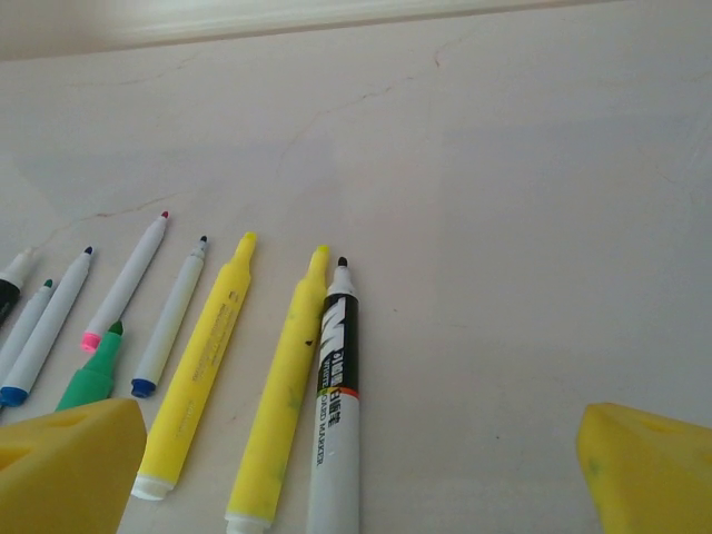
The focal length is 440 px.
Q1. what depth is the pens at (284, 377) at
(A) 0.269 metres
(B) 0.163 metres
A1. B

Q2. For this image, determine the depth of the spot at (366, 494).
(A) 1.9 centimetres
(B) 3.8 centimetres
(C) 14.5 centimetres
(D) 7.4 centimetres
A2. C

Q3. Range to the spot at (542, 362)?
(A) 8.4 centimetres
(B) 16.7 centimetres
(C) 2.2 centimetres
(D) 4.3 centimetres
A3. B

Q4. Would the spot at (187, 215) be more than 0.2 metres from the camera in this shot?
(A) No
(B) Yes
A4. B

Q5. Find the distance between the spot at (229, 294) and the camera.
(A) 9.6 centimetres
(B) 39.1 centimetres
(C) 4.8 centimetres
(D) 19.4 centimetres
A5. D

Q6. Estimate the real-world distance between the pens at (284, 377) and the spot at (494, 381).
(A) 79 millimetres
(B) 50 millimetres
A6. A

